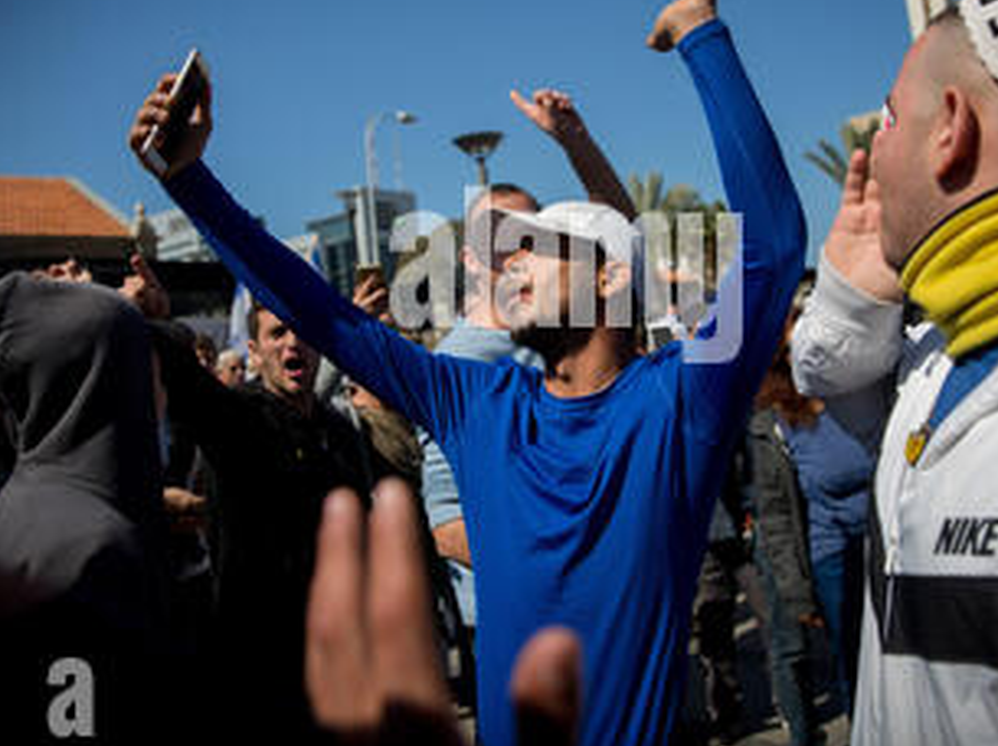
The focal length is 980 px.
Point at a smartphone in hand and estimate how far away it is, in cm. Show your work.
Pixel: (178, 116)
Edges: (155, 171), (201, 53)
Span in pixels = √((201 − 155)² + (171 − 53)²) = 127 px
Real span ≈ 14.9 cm
Depth = focal length × real span / span in pixels = 980 × 14.9 / 127 = 115.0 cm
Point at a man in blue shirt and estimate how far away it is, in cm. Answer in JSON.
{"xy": [597, 404], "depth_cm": 120.8}
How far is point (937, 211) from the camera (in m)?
0.911
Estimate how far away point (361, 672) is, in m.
0.528
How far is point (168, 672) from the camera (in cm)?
57.8
